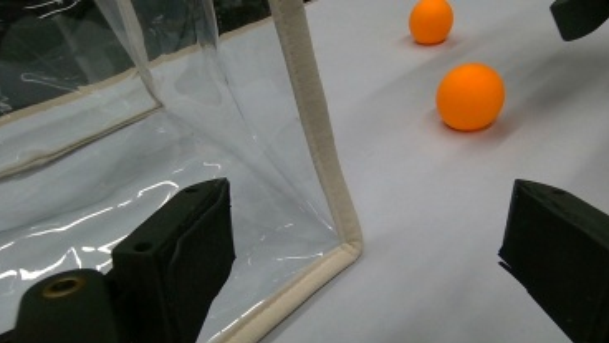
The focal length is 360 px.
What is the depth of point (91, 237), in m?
0.19
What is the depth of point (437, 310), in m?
0.14
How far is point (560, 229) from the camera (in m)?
0.07
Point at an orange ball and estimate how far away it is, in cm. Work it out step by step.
Position in the image: (472, 88)
Edges: (470, 63), (470, 130)
Span in pixels = 130 − 63 = 67 px
Physical span ≈ 3.9 cm
Depth = focal length × physical span / span in pixels = 360 × 3.9 / 67 = 21.0 cm
